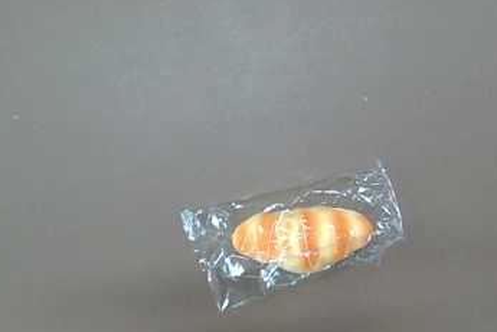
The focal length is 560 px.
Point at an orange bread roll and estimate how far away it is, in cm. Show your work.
Location: (303, 240)
Edge pixels: (232, 239), (369, 239)
Size in pixels = 369 - 232 = 137 px
Physical size ≈ 12.5 cm
Distance from the camera = focal length · physical size / size in pixels = 560 · 12.5 / 137 = 51.1 cm
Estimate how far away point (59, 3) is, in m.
0.49
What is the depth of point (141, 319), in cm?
53.8
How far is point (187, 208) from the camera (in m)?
0.52
